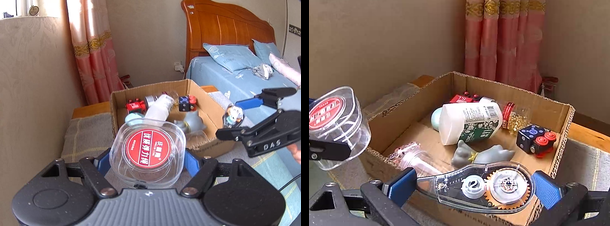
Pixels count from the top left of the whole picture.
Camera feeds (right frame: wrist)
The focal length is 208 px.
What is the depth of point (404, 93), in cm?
47.6
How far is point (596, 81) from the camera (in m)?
1.118
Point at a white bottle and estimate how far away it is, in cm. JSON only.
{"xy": [471, 122], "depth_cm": 28.1}
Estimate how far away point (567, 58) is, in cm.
114.4
